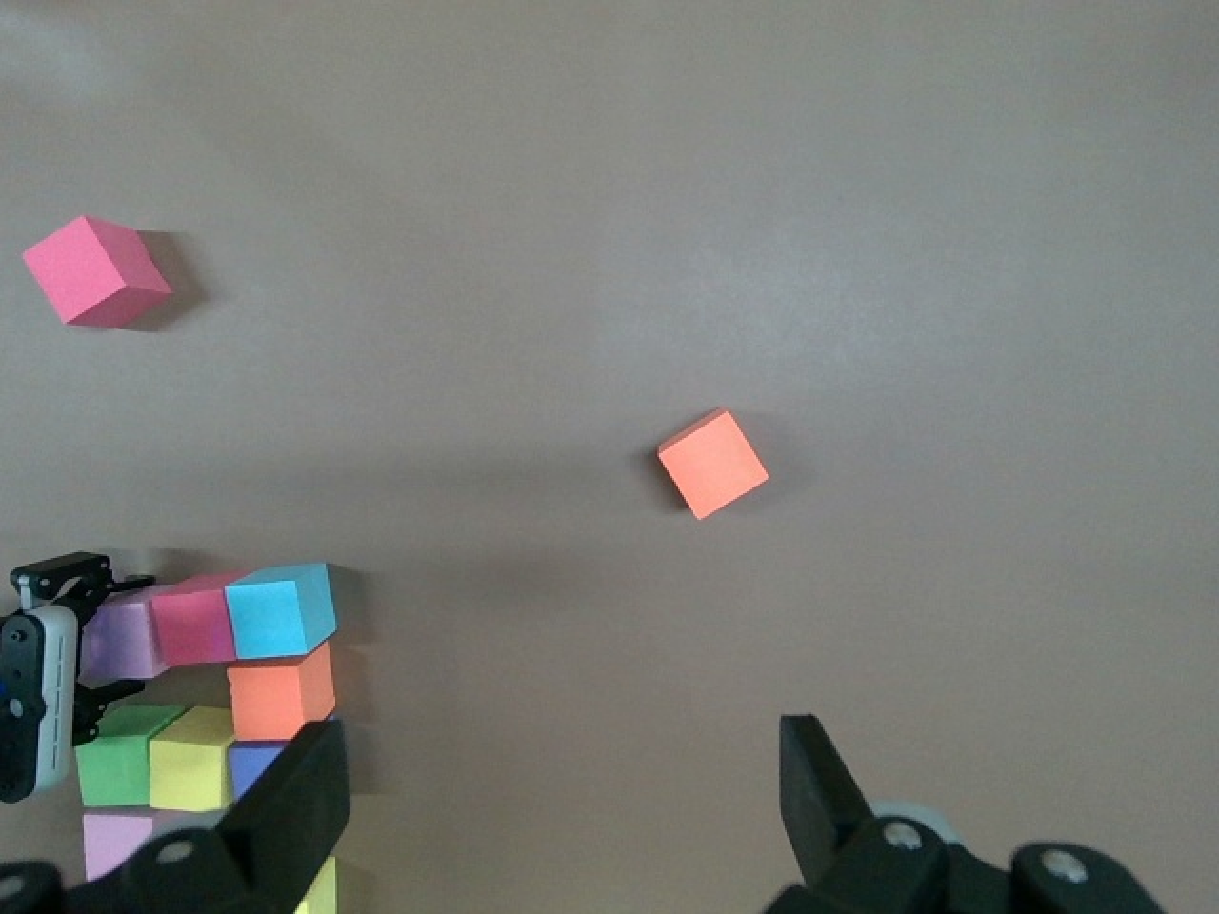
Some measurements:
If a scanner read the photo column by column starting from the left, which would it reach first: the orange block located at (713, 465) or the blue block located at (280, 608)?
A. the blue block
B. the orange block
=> A
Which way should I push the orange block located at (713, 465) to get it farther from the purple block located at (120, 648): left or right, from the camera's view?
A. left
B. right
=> B
